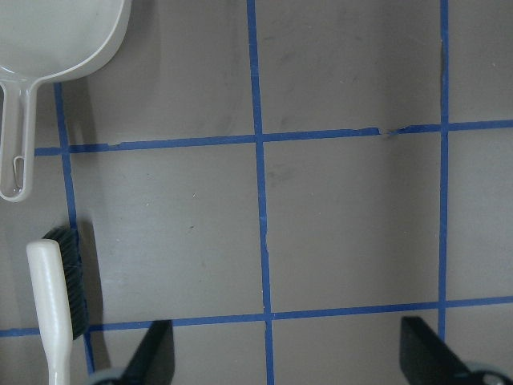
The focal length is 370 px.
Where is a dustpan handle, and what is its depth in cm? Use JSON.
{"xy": [18, 120], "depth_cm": 38.6}
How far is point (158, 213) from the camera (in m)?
0.481
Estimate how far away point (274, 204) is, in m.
0.484
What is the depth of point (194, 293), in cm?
49.7
